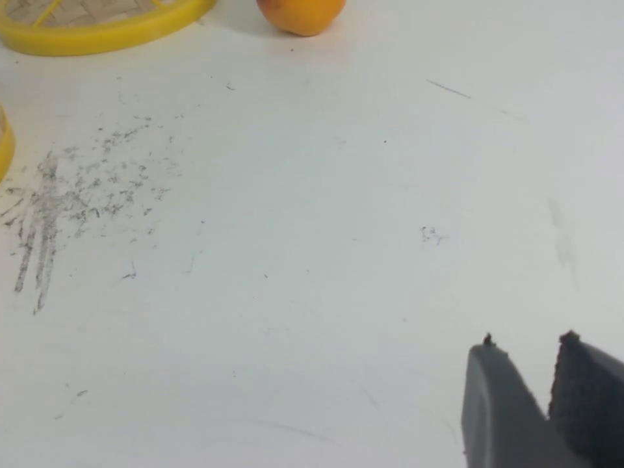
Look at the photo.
Taking depth into account, what's the distance between the surface at column 485, row 210 and the surface at column 210, row 405? -> 17.1 cm
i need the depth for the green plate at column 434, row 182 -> Not in view
is the surface at column 347, row 358 closer than 10 cm to the camera
Return a boolean. -> False
Where in the image do you see any grey scratches, and how far from the camera (in cm)? -> column 62, row 194, 36.0 cm
